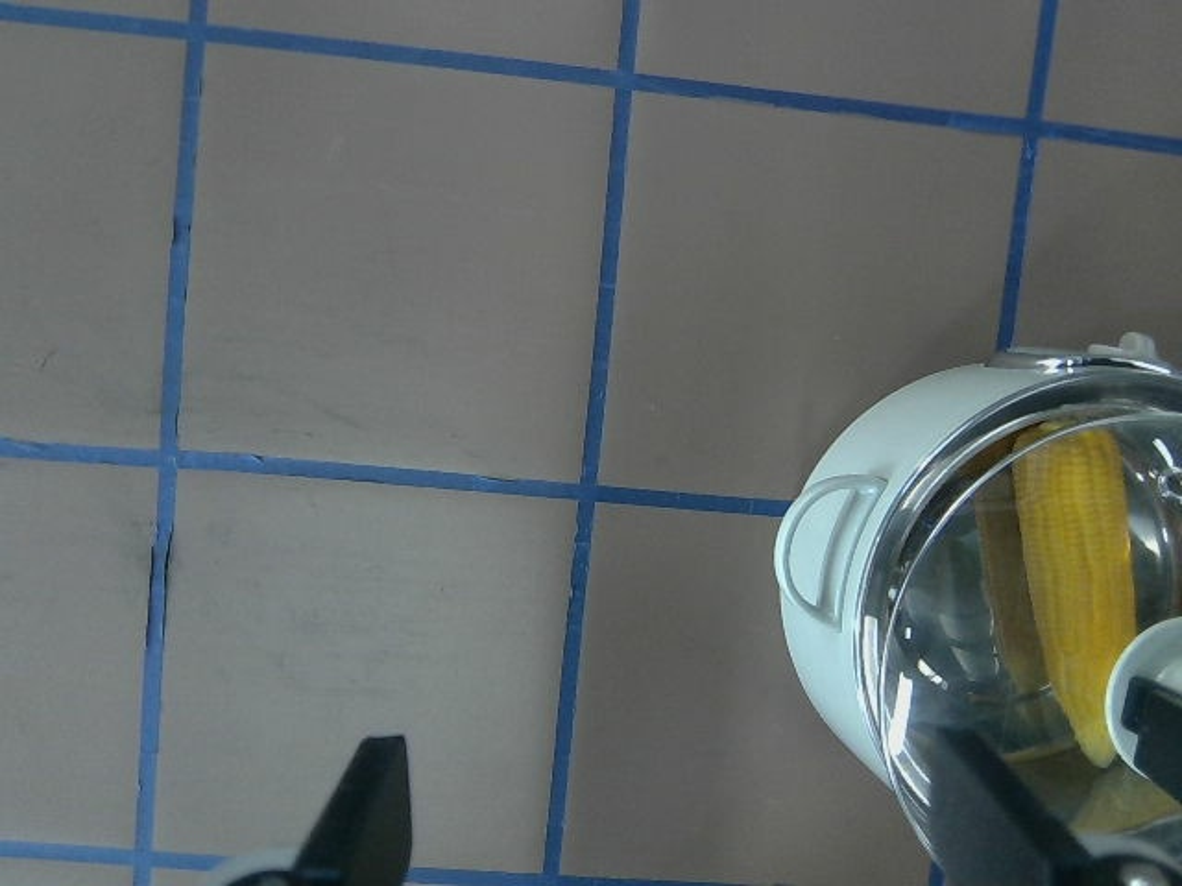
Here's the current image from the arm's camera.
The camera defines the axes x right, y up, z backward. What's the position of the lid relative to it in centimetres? (23.1, -7.2, -44.2)
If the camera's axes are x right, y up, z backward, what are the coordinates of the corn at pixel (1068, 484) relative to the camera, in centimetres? (23.5, -2.2, -42.7)
